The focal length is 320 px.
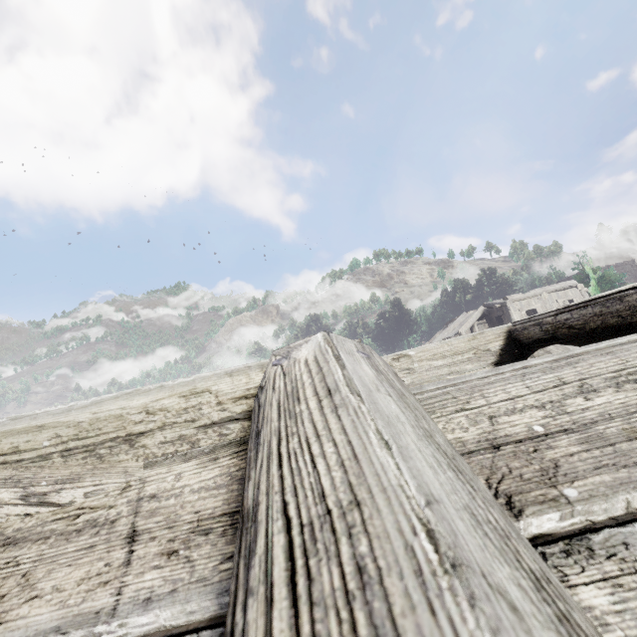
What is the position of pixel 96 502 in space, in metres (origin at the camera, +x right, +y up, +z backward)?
(-0.70, -0.58, -1.01)

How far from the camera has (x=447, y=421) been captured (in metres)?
1.01

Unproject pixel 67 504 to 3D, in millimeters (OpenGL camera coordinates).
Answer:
(-808, -596, -1023)

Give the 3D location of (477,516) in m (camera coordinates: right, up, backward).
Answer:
(0.22, -0.28, -0.45)

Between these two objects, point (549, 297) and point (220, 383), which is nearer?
point (220, 383)

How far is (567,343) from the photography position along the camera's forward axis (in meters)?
2.93

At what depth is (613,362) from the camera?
1.11 m

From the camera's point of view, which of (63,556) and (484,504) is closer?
(484,504)

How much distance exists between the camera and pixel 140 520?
0.90 meters

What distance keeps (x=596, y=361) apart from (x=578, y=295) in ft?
76.9

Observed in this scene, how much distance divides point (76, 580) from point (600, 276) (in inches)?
1195

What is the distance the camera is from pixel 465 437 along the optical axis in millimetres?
935

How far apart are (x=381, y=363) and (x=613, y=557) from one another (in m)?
0.60

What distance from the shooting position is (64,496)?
1039 millimetres

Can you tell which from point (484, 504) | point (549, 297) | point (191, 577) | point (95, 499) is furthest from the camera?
point (549, 297)

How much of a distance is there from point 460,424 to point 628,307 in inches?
87.5

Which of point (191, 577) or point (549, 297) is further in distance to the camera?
point (549, 297)

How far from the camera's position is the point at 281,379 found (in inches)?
34.3

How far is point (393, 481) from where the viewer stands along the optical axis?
458 mm

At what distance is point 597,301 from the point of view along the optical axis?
252cm

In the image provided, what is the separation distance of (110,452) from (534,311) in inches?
900

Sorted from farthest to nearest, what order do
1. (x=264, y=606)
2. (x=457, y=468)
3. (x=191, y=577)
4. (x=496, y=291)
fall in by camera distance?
1. (x=496, y=291)
2. (x=191, y=577)
3. (x=457, y=468)
4. (x=264, y=606)

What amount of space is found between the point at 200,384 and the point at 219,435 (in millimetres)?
201
